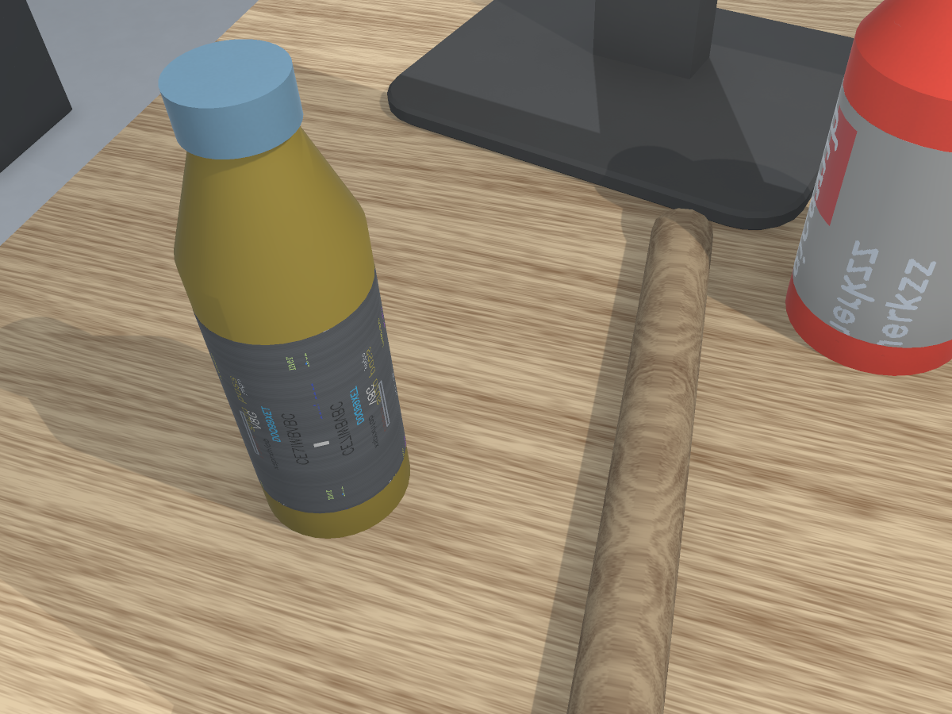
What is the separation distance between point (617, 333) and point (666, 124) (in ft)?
0.438

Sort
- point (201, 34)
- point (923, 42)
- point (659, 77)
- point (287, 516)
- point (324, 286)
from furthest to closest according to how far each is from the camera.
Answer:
point (201, 34) > point (659, 77) > point (287, 516) > point (923, 42) > point (324, 286)

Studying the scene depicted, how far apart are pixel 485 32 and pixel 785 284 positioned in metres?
0.237

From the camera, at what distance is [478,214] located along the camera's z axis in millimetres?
413

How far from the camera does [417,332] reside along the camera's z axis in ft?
1.193

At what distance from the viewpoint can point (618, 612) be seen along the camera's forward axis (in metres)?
0.250

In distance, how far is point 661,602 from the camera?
25.4 cm

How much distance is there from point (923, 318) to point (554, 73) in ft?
0.779

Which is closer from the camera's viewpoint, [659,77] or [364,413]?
[364,413]

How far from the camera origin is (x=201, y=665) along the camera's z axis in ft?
0.895

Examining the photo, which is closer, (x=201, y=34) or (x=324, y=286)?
(x=324, y=286)

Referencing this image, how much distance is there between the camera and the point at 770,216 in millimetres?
388

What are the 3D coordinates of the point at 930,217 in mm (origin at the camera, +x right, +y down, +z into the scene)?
(141, -43, 284)

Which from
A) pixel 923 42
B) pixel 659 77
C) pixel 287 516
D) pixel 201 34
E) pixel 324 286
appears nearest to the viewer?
pixel 324 286

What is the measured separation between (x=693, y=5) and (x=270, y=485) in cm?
30.7

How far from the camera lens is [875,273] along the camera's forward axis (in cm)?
30.6

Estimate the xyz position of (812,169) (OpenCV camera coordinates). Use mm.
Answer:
(150, -83, 406)

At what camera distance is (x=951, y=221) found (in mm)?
283

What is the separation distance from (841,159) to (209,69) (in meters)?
0.201

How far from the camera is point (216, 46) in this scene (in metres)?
0.214

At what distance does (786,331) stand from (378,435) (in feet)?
0.562

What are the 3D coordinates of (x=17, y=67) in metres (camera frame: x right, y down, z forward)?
(-0.790, -0.500, 1.574)

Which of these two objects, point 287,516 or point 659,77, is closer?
point 287,516
